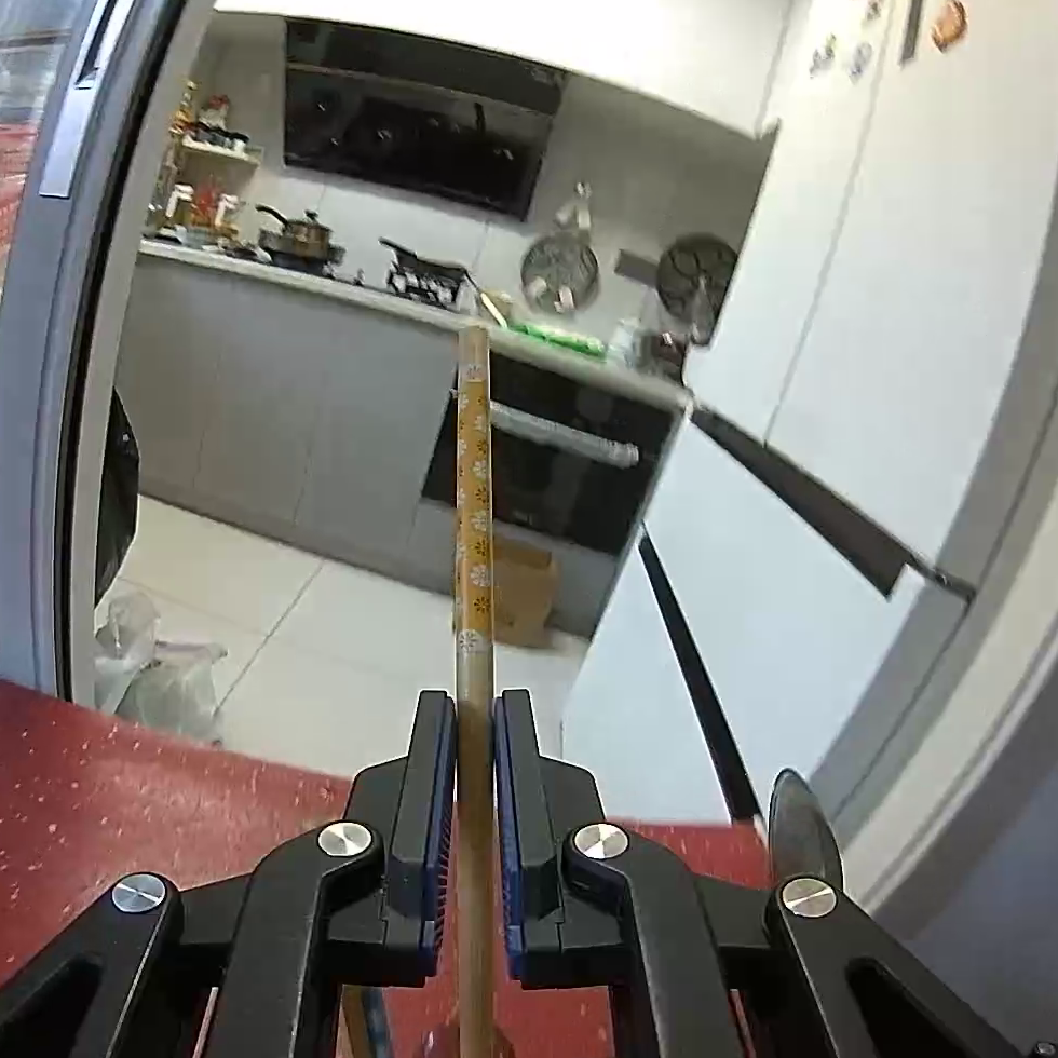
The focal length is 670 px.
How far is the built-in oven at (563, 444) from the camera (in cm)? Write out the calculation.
True size ≈ 43.7 cm
Edge pixels: (533, 531), (585, 382)
Size in the image = √((585 - 533)² + (531 - 382)²) = 158 px
Depth = focal length × true size / size in the image = 670 × 43.7 / 158 = 185.3 cm
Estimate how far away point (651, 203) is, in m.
1.985
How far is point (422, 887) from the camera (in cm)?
7.1
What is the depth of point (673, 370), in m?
1.909
